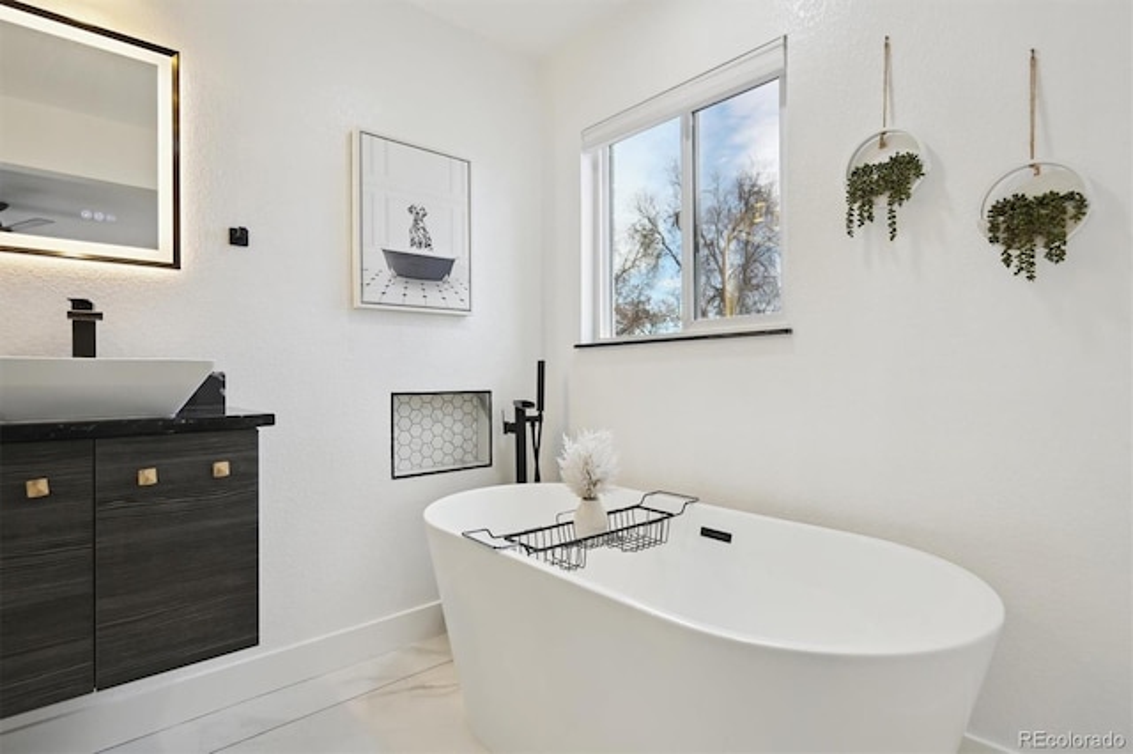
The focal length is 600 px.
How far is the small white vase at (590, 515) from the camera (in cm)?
204.1
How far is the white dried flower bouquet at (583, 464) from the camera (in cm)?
206.1
